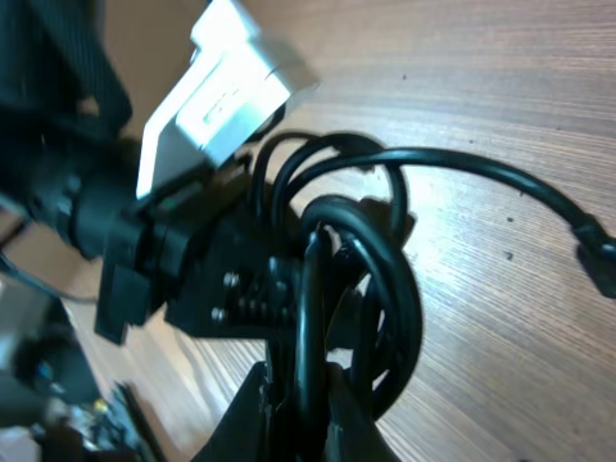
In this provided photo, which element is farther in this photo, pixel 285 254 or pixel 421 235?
pixel 421 235

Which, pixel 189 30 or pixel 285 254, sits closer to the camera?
pixel 285 254

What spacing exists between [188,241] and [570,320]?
0.273 metres

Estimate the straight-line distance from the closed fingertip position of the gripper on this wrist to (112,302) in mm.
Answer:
95

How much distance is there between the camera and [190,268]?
0.545 ft

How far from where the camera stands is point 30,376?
2.101 metres

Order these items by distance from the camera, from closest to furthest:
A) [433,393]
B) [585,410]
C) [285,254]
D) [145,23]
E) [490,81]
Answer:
[285,254] → [585,410] → [433,393] → [490,81] → [145,23]

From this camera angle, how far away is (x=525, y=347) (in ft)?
0.990

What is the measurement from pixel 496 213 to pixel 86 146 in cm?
30.6

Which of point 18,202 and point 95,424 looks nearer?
point 18,202

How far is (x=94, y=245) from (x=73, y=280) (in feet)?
2.730

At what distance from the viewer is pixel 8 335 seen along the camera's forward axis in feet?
6.897

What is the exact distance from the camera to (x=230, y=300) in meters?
0.177

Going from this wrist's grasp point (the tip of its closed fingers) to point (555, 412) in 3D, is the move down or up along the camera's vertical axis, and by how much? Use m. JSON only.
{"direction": "down", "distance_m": 0.086}

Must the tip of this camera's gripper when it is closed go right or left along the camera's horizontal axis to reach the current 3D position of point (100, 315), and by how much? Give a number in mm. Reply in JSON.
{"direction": "left", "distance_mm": 78}

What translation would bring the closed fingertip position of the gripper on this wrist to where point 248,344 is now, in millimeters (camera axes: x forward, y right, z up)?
(390, -68, -98)

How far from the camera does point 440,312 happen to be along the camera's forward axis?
351 mm

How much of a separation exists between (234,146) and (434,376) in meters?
0.273

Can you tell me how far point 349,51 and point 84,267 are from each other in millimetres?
703

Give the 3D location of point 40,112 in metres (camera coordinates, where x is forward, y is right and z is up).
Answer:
(0.172, -0.113, 0.050)

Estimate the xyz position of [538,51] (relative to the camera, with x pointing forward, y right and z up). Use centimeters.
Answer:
(37.2, 20.6, 16.0)

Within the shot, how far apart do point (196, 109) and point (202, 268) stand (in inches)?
2.46

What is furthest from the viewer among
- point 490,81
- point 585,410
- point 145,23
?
point 145,23

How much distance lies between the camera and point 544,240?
317 mm

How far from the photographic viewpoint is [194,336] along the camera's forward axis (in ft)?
0.603

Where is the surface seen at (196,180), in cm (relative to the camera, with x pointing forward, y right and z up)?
(17.4, -4.7, 2.1)

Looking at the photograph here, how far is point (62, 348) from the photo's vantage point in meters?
2.100
